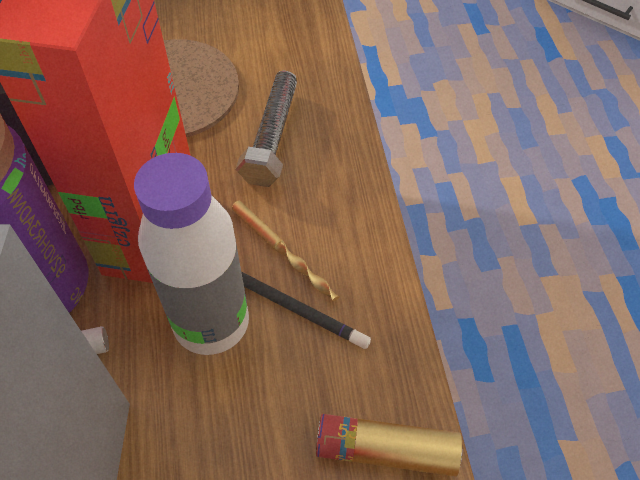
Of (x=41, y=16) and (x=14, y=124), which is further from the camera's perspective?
(x=14, y=124)

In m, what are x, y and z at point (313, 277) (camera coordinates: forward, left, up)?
(0.399, 0.004, -0.022)

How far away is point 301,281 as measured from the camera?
1.325ft

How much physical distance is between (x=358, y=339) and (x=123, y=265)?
0.456 ft

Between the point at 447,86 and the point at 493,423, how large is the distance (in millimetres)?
675

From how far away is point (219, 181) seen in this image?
17.45 inches

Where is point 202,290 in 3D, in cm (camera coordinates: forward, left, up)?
(31.8, 5.4, -2.3)

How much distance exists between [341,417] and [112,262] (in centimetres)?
15.6

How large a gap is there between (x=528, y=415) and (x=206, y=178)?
0.846 meters

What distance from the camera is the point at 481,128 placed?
4.260ft

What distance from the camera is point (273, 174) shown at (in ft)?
1.401

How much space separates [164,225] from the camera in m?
0.283

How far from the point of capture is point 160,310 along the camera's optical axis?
1.290 feet

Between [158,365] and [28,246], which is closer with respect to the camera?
[28,246]

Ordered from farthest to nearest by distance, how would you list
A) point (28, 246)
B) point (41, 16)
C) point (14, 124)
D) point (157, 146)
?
point (14, 124), point (157, 146), point (28, 246), point (41, 16)

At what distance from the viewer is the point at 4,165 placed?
0.297 m

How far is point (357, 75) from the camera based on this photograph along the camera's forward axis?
49.6 centimetres
